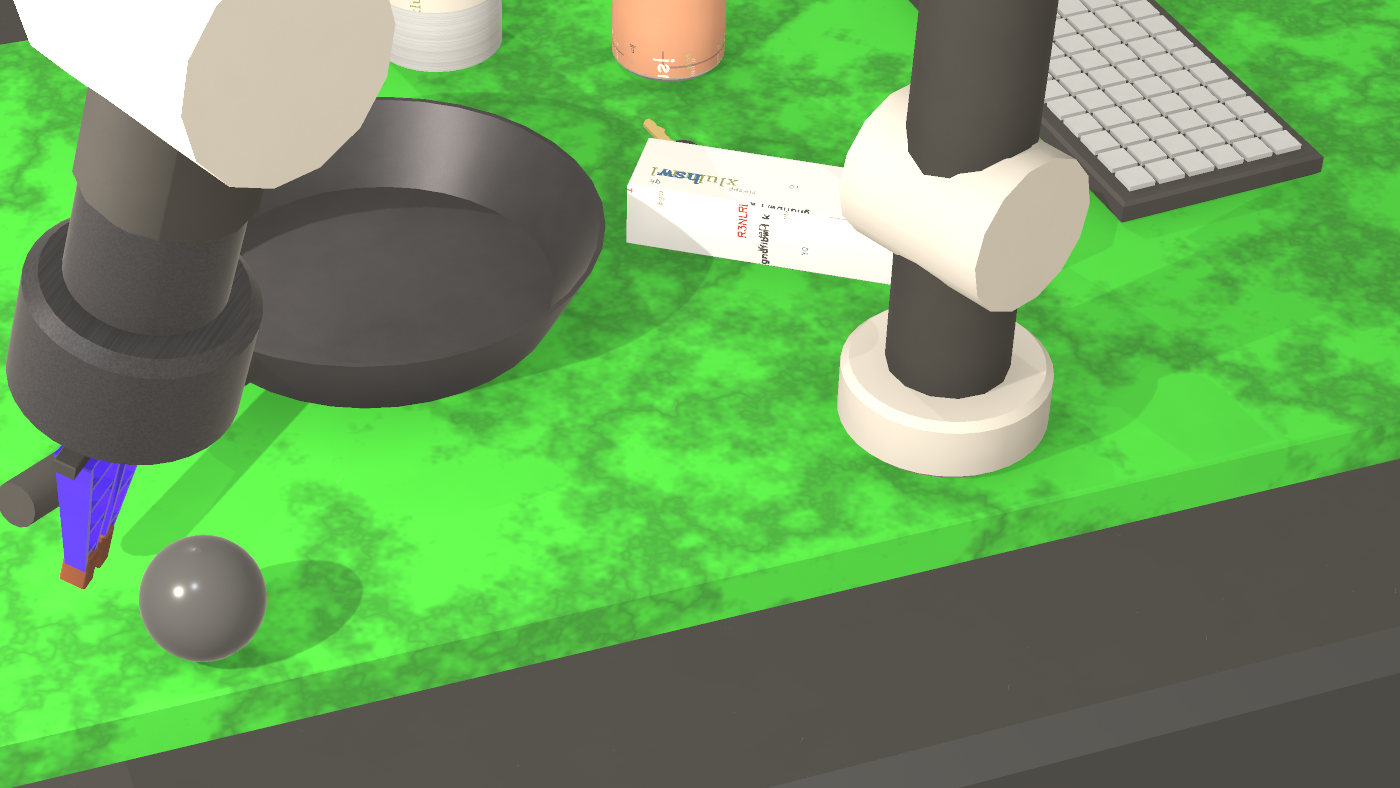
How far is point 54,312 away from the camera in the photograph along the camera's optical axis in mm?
985

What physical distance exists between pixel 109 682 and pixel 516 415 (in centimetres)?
26.1

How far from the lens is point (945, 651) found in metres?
2.243

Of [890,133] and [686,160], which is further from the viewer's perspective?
[686,160]

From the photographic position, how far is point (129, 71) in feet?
2.928

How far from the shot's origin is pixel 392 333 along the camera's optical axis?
5.035ft

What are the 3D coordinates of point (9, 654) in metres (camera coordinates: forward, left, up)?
(1.347, 0.311, -0.117)

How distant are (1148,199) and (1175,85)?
0.113 meters

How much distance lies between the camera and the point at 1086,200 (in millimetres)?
1413

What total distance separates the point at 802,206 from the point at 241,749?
0.772m

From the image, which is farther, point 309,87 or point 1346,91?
point 1346,91

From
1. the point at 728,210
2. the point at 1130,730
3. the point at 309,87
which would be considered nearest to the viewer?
the point at 309,87

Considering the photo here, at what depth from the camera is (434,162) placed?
64.31 inches

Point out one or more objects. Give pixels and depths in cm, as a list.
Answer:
- pan [405,265]: 158.1 cm

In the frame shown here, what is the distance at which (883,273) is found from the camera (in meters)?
1.582

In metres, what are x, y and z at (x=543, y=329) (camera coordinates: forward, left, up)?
(1.505, 0.079, 0.032)

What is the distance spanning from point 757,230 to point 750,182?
27mm

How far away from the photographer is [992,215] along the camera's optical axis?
53.62 inches
